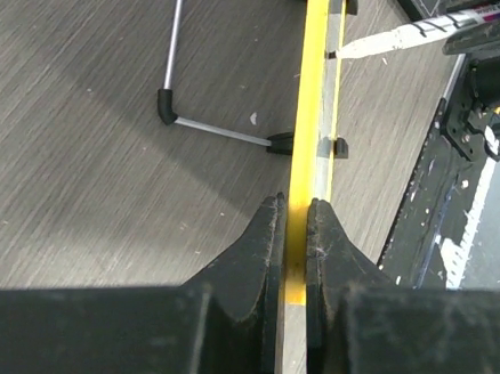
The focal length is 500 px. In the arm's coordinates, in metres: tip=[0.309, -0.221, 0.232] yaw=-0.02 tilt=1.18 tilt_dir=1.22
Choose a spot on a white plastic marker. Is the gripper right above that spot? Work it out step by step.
White plastic marker: pixel (434, 29)
Going straight down, the gripper lands at: (88, 227)
Gap right in the picture ≈ 0.079 m
Gap up in the picture ≈ 0.081 m
Picture right, in the arm's axes = (cos(yaw), sin(yaw)) = (cos(-0.02), sin(-0.02)) = (1.000, -0.020)
Picture up, in the arm's axes = (-sin(yaw), cos(yaw)) = (0.020, 1.000)
Move = gap right * picture right + gap up * picture up = 0.079 * (1.000, -0.020) + 0.081 * (0.020, 1.000) = (0.081, 0.079) m
Goal = tip + move = (0.309, -0.221) + (0.081, 0.079) = (0.390, -0.142) m
Distance to move = sqrt(0.081^2 + 0.079^2) = 0.113 m
Lined up (within 0.02 m)? 0.113 >= 0.02, so no
